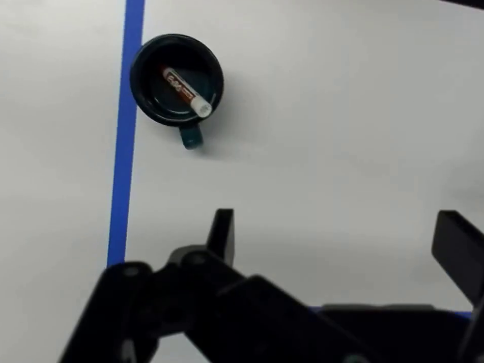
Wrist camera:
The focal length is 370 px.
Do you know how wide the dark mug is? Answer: About 10.5 cm.
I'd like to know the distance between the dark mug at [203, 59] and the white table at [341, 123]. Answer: About 23.6 cm.
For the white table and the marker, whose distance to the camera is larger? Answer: The white table.
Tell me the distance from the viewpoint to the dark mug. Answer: About 43.4 cm.
